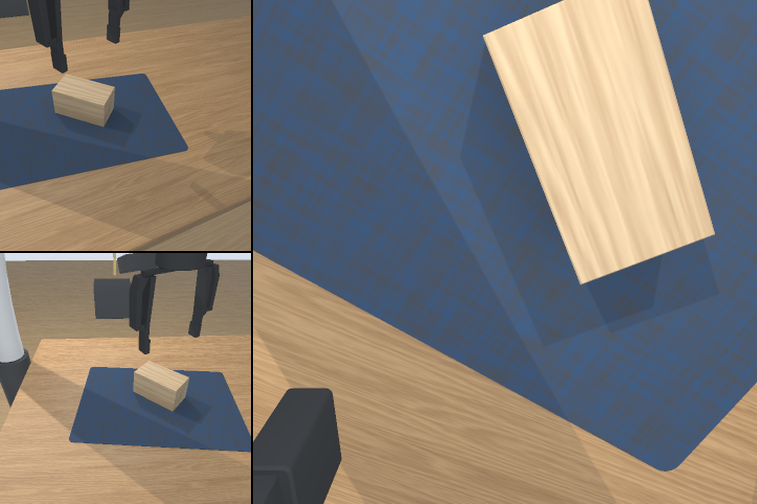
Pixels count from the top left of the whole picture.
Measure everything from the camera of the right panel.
sideways alignment to the block at (602, 131) - right 2.4 centimeters
gripper-frame vertical shift to the block at (602, 131) - up 4.8 centimeters
fingers to the block at (602, 131) forward along the approach axis - 10.4 centimeters
